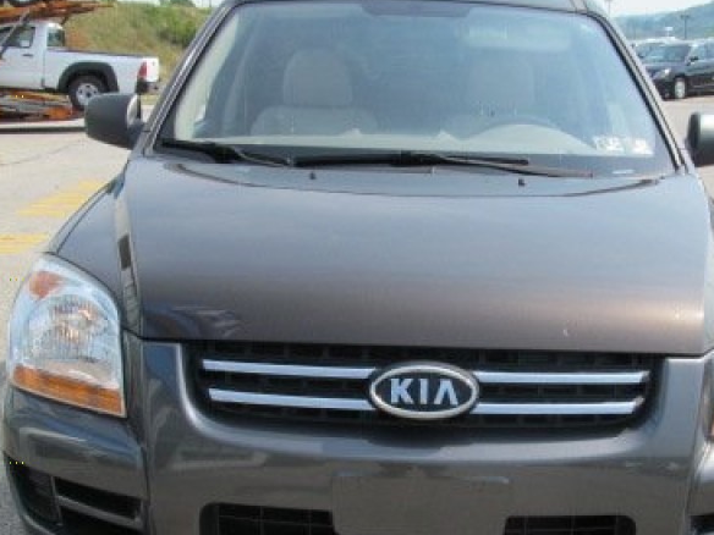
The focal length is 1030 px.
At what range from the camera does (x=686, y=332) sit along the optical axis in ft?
7.15

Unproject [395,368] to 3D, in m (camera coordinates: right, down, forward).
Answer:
(0.08, 0.21, 2.11)

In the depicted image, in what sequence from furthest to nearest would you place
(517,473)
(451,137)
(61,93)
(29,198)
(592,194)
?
(61,93) → (29,198) → (451,137) → (592,194) → (517,473)

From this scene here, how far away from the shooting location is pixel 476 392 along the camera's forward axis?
6.91 ft

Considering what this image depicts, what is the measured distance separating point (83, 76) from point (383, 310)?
18.2 meters

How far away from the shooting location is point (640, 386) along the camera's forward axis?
217 centimetres

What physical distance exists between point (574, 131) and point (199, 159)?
120cm

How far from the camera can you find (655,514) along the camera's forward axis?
2105 millimetres

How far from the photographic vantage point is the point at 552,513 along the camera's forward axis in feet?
6.82

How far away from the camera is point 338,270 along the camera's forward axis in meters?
2.26

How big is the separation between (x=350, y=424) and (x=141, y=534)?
0.53 meters

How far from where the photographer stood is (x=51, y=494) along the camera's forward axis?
7.69ft

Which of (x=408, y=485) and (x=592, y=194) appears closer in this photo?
(x=408, y=485)

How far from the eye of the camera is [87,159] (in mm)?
14033

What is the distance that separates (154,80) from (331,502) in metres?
18.4

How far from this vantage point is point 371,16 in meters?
3.79

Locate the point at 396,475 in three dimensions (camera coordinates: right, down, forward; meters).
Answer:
(0.08, 0.42, 2.07)

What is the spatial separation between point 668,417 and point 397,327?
594 millimetres

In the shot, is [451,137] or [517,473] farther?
[451,137]

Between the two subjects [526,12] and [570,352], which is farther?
[526,12]

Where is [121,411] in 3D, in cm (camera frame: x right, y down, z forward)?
(-51, 31, 223)

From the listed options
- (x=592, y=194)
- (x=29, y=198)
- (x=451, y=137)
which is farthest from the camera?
(x=29, y=198)

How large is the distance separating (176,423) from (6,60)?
18.3 metres
